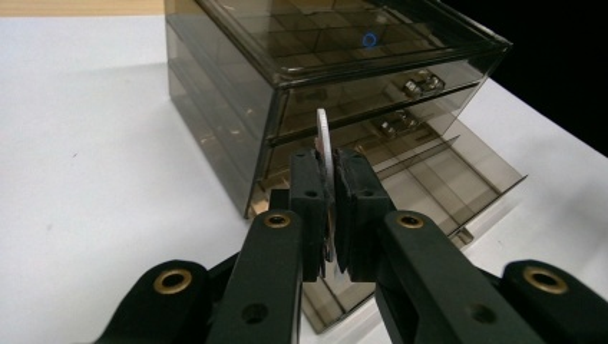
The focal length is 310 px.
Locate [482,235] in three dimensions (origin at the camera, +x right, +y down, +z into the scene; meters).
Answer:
(0.145, 0.052, 0.251)

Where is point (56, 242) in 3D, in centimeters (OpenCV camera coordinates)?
(-13.1, 3.8, 16.4)

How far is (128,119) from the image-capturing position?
0.232 m

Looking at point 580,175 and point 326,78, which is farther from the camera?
point 580,175

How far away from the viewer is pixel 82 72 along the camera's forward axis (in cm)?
25.1

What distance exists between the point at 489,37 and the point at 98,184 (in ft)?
1.011

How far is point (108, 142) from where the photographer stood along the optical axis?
214mm

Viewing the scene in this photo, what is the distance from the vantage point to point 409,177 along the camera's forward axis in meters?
0.274

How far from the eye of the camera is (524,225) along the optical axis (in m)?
0.273

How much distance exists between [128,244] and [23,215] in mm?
57

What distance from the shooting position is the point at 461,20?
0.264 meters

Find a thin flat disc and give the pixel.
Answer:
(323, 129)

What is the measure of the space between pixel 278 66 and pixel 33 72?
8.80 inches

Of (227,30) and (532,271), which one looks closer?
(532,271)

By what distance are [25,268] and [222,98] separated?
0.130 meters

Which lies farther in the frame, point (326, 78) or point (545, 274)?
point (326, 78)

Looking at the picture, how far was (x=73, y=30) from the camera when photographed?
11.12 inches

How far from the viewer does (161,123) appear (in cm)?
23.8
